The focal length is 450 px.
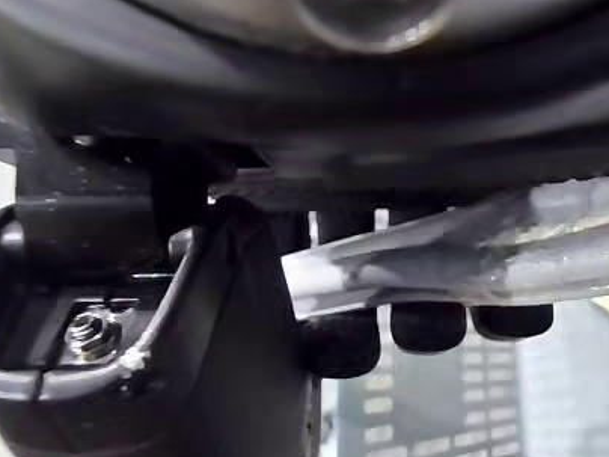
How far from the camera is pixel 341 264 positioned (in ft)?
0.358

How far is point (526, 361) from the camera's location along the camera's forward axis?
0.340 meters

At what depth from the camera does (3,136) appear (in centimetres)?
6.8

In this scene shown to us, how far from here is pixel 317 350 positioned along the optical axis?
0.106 meters

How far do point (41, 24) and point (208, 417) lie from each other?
5.2 cm

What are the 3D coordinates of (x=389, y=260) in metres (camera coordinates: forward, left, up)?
(0.104, -0.020, -0.007)

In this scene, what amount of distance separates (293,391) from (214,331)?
34 mm

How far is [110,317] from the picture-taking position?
2.54 inches

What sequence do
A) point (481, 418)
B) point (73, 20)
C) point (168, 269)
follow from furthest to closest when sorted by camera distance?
1. point (481, 418)
2. point (168, 269)
3. point (73, 20)

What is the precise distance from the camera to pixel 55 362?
6.1 centimetres

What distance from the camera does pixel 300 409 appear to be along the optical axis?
0.097 m

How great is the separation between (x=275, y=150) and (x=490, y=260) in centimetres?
5.4

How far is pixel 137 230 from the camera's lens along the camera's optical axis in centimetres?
6.6

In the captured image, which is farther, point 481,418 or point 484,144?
point 481,418

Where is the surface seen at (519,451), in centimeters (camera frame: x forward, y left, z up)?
(32.5, -16.3, -16.9)

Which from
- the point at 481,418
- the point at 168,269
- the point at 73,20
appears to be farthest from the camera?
the point at 481,418

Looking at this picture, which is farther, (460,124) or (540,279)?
(540,279)

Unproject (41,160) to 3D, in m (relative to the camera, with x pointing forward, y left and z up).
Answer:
(0.066, 0.036, 0.009)

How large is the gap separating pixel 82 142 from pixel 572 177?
74 millimetres

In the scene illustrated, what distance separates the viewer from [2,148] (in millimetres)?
69

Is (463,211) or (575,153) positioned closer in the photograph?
(575,153)

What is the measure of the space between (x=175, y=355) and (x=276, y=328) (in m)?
0.030
